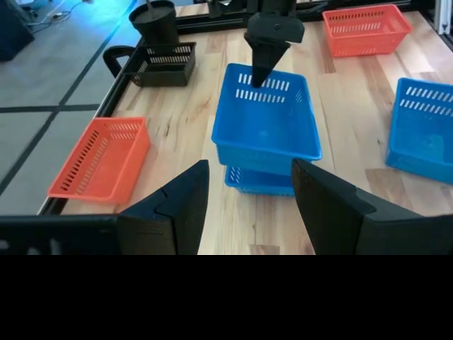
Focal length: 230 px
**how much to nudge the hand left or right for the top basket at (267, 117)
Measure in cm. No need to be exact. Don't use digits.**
Right five centimetres.

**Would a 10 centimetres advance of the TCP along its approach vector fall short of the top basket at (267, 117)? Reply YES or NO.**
YES.

